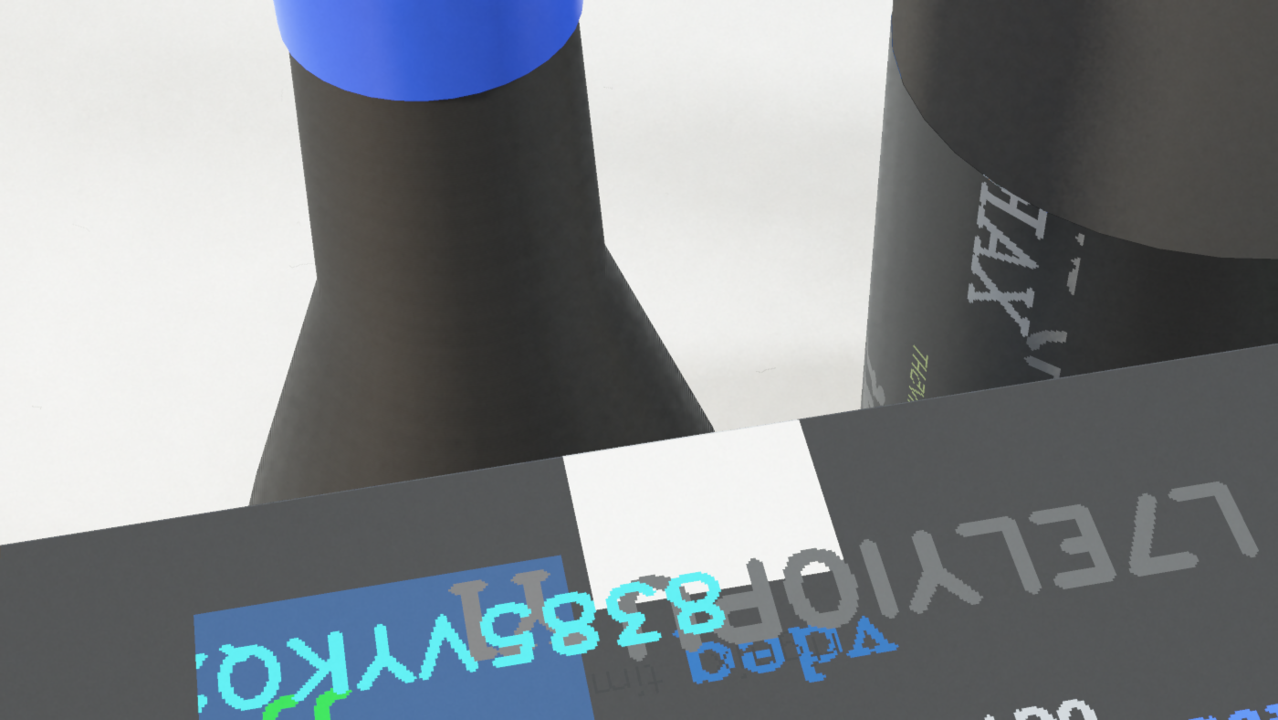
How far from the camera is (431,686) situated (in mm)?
150

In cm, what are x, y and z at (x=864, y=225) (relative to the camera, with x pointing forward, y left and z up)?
(49.4, -5.3, 3.2)

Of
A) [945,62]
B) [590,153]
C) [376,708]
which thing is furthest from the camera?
[945,62]

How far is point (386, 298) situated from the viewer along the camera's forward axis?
216 mm

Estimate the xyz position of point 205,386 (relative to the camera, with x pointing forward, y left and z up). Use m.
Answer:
(0.464, 0.095, -0.006)

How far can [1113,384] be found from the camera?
0.17 meters

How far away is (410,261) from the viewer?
21.1cm

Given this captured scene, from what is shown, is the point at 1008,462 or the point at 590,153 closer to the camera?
the point at 1008,462

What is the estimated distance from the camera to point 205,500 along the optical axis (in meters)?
0.44

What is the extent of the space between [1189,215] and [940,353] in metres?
0.05

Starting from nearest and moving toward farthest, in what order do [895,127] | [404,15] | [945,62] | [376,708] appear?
[376,708] → [404,15] → [945,62] → [895,127]

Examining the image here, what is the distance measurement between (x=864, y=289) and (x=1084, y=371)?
19.6 cm

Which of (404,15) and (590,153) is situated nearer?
(404,15)

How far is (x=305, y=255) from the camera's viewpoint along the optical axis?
0.49 metres

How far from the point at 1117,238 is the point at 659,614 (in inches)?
5.16

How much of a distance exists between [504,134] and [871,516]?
0.204 ft

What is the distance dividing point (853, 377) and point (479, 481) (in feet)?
1.00

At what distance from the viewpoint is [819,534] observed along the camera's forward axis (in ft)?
0.52

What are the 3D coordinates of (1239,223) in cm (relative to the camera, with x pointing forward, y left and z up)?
(25.9, -7.4, 1.7)

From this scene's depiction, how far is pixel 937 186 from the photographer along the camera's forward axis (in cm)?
28.6

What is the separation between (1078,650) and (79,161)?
408 mm

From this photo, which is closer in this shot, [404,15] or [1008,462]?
[1008,462]

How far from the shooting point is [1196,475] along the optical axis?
162mm
